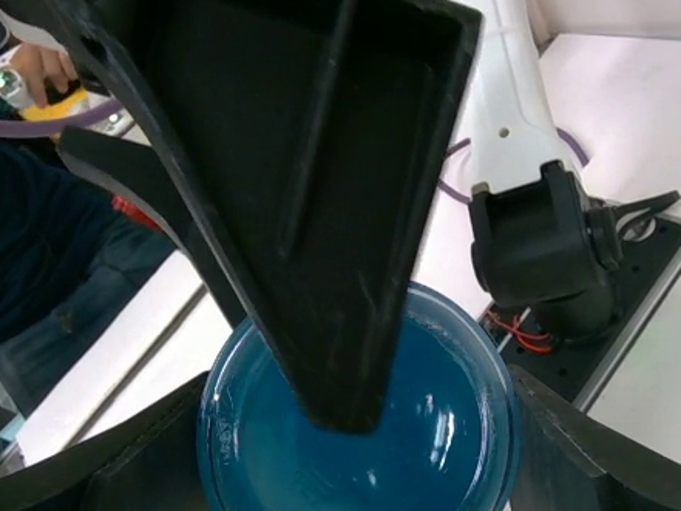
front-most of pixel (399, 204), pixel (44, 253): pixel (399, 204)
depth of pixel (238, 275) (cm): 10.9
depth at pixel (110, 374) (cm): 75.5
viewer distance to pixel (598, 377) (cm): 42.2
